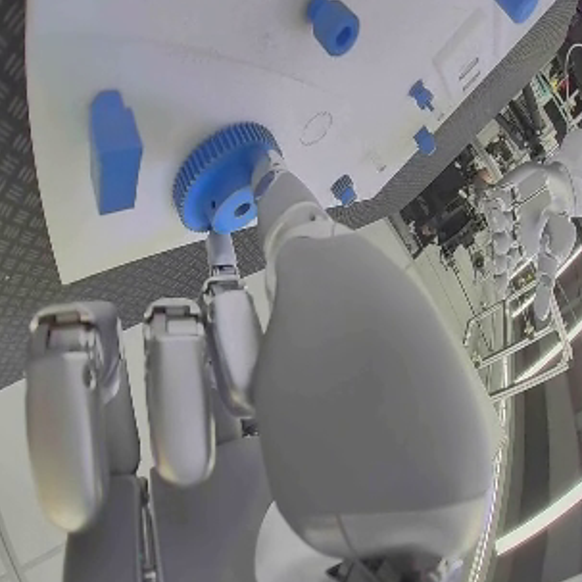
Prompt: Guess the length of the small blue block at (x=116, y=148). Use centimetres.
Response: 3.3cm

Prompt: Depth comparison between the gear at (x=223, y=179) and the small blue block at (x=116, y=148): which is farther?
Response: the gear

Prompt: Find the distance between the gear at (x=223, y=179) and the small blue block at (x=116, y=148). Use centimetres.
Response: 6.8cm

